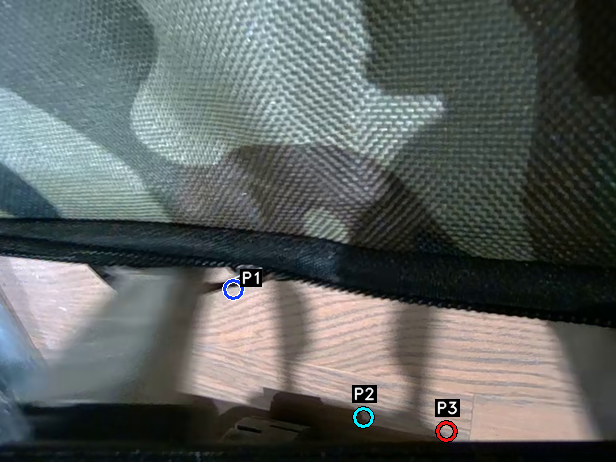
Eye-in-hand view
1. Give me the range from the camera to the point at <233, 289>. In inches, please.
13.3 inches
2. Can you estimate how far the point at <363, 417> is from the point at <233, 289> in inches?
6.0 inches
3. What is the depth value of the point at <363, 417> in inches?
13.4 inches
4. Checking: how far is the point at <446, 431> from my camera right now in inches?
12.5 inches
